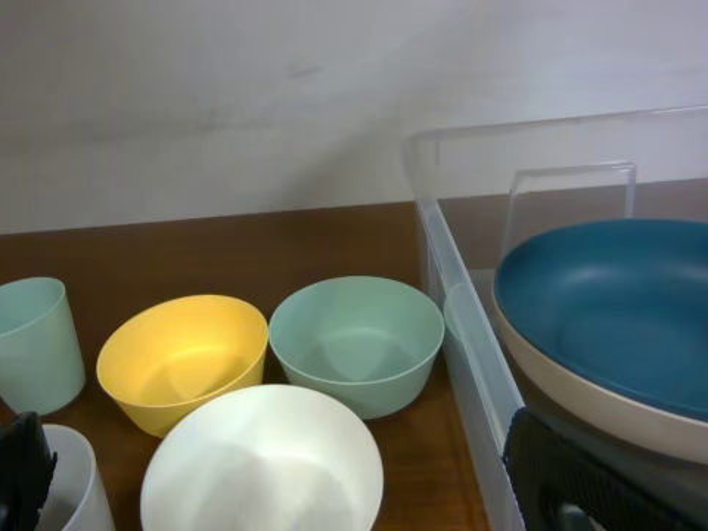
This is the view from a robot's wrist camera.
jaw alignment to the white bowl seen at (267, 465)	Left by 0.9 cm / down by 15.9 cm
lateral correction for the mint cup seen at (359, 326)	Right
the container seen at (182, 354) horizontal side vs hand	Left
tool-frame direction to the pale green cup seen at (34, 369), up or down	Down
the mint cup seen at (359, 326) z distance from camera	38.9 cm
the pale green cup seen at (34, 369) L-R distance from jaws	Left by 17.1 cm
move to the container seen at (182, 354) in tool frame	Left by 8.2 cm / down by 16.2 cm / forward by 24.6 cm
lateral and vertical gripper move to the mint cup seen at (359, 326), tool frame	Right by 6.1 cm / down by 14.2 cm
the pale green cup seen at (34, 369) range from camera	32.6 cm
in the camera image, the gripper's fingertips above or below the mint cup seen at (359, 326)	Below
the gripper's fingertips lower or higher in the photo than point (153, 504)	Higher
